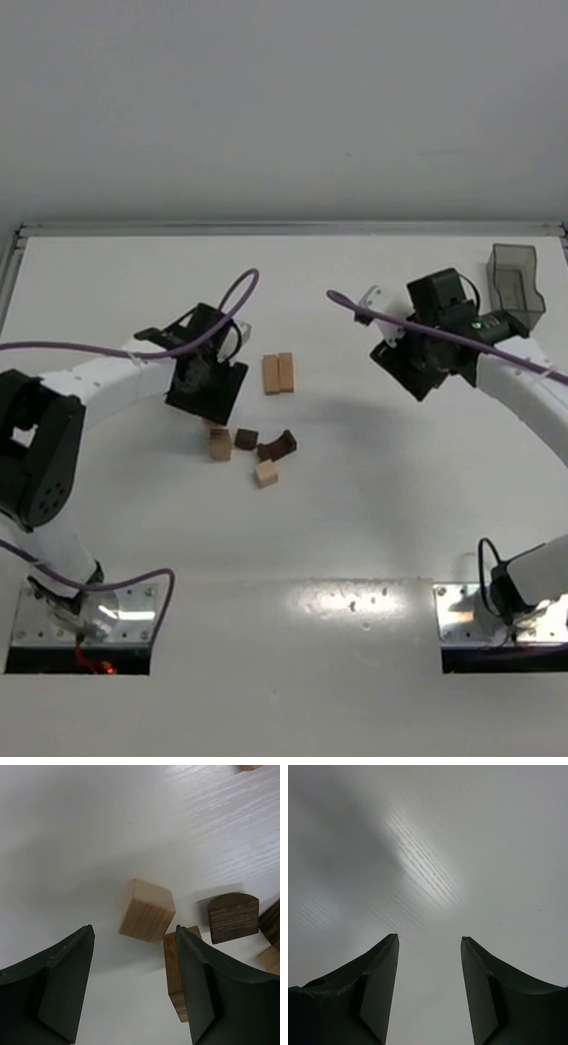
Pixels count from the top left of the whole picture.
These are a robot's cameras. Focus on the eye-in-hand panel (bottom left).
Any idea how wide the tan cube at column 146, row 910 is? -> 31 millimetres
